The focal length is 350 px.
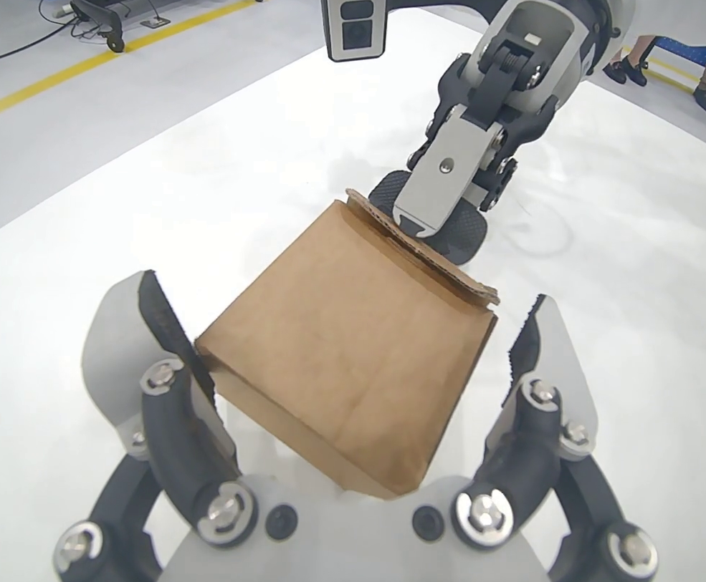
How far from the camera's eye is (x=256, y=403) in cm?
11.4

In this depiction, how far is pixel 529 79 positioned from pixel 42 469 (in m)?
0.268

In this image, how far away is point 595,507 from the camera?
6.7cm

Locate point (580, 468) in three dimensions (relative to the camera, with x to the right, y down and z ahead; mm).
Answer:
(52, 41, 76)

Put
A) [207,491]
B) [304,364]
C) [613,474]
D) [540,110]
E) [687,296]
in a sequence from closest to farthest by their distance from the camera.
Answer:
[207,491]
[304,364]
[540,110]
[613,474]
[687,296]

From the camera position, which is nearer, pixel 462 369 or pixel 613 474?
pixel 462 369

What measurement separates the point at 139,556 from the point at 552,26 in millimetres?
221

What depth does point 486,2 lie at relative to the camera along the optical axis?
180 mm

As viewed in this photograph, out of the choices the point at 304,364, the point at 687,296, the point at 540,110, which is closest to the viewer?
the point at 304,364

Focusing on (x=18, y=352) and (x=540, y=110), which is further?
(x=18, y=352)

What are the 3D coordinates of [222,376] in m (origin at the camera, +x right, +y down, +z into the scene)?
(-0.043, 0.028, 0.115)

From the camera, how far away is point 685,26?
17.5 cm

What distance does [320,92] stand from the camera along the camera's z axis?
0.351m

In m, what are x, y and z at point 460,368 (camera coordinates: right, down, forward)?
(0.039, 0.028, 0.124)

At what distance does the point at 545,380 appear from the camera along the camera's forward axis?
87 mm

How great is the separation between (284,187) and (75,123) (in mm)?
1480

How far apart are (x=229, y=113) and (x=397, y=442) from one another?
0.324m

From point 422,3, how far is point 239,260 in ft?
0.628

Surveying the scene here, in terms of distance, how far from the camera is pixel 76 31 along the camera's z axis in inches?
64.04

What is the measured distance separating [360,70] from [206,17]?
2.085m

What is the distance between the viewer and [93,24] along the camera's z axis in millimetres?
1669

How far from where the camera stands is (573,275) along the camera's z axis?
264mm

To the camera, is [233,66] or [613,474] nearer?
[613,474]
